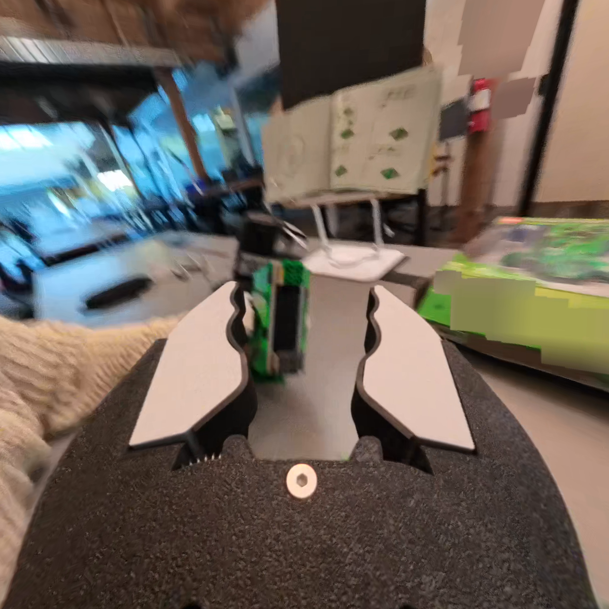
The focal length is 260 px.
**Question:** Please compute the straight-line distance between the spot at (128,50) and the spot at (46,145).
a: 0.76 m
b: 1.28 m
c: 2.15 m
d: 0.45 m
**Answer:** c

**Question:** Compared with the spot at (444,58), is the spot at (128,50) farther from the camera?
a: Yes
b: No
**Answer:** a

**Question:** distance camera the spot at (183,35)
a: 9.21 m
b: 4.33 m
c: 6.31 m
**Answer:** b

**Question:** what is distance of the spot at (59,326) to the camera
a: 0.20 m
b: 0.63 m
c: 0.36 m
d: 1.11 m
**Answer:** c

